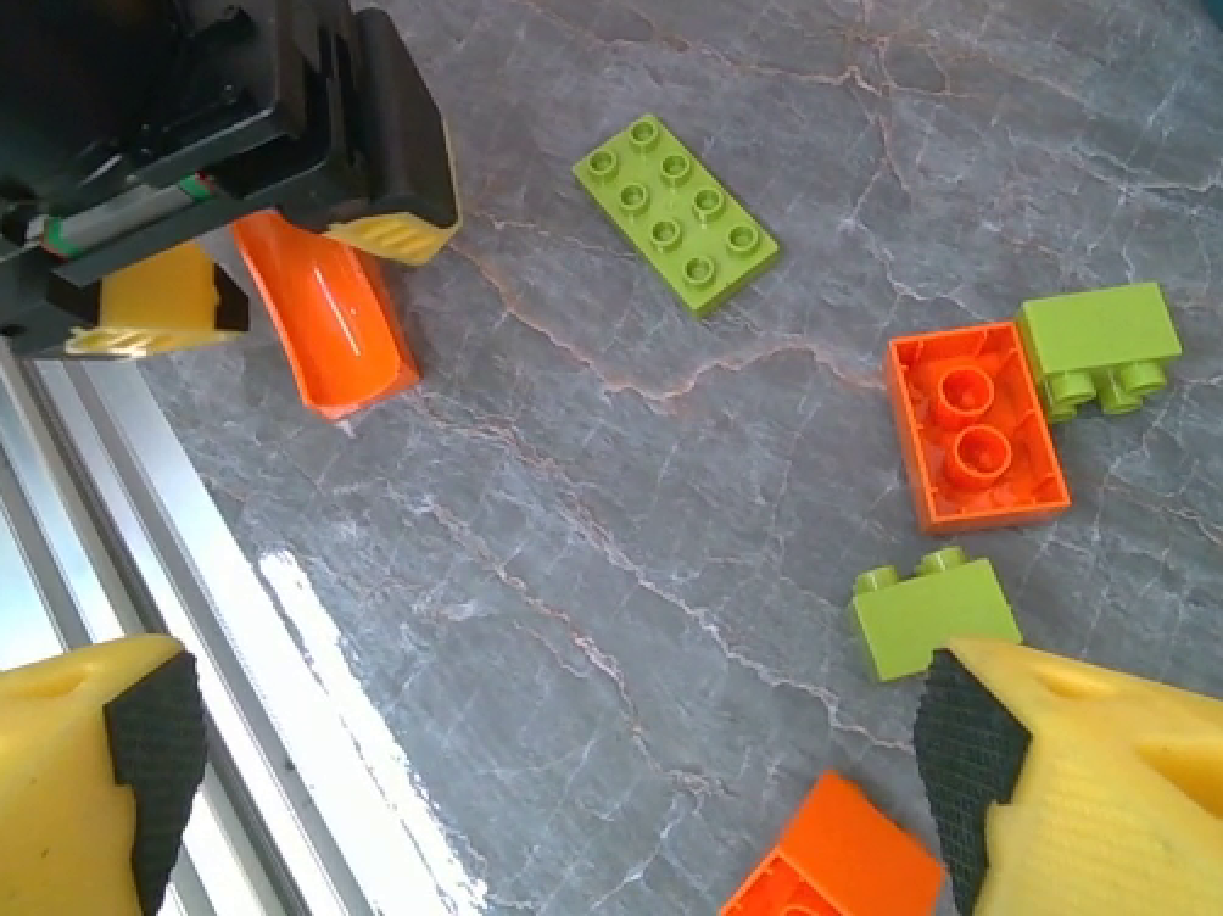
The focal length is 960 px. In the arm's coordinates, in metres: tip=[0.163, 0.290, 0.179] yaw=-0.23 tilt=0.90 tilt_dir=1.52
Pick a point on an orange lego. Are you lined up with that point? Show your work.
Orange lego: at (831, 873)
Where the gripper would land if it went straight down: (701, 724)
Gap right in the picture ≈ 0.028 m
Gap up in the picture ≈ -0.030 m
Picture right, in the arm's axes = (cos(yaw), sin(yaw)) = (cos(-0.23), sin(-0.23)) = (0.974, -0.228)
Picture up, in the arm's axes = (-sin(yaw), cos(yaw)) = (0.228, 0.974)
Move = gap right × picture right + gap up × picture up = 0.028 × (0.974, -0.228) + (-0.030) × (0.228, 0.974) = (0.020, -0.036) m
Target = tip + move = (0.163, 0.290) + (0.020, -0.036) = (0.183, 0.254) m
Distance to move = √(0.020² + (-0.036)²) = 0.041 m
Lined up (within 0.02 m)? 0.041 ≥ 0.02, so no
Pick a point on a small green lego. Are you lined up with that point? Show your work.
Small green lego: at (936, 615)
Where the gripper would land if it went straight down: (701, 724)
Gap right in the picture ≈ 0.057 m
Gap up in the picture ≈ 0.021 m
Picture right, in the arm's axes = (cos(yaw), sin(yaw)) = (cos(-0.23), sin(-0.23)) = (0.974, -0.228)
Picture up, in the arm's axes = (-sin(yaw), cos(yaw)) = (0.228, 0.974)
Move = gap right × picture right + gap up × picture up = 0.057 × (0.974, -0.228) + 0.021 × (0.228, 0.974) = (0.060, 0.007) m
Target = tip + move = (0.163, 0.290) + (0.060, 0.007) = (0.223, 0.297) m
Distance to move = √(0.060² + 0.007²) = 0.060 m
Lined up (within 0.02 m)? 0.060 ≥ 0.02, so no
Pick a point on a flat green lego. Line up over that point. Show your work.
Flat green lego: at (678, 213)
Where the gripper would land if it went straight down: (701, 724)
Gap right in the picture ≈ 0.004 m
Gap up in the picture ≈ 0.142 m
Picture right, in the arm's axes = (cos(yaw), sin(yaw)) = (cos(-0.23), sin(-0.23)) = (0.974, -0.228)
Picture up, in the arm's axes = (-sin(yaw), cos(yaw)) = (0.228, 0.974)
Move = gap right × picture right + gap up × picture up = 0.004 × (0.974, -0.228) + 0.142 × (0.228, 0.974) = (0.036, 0.137) m
Target = tip + move = (0.163, 0.290) + (0.036, 0.137) = (0.199, 0.427) m
Distance to move = √(0.036² + 0.137²) = 0.142 m
Lined up before moving (within 0.02 m)? 0.142 ≥ 0.02, so no
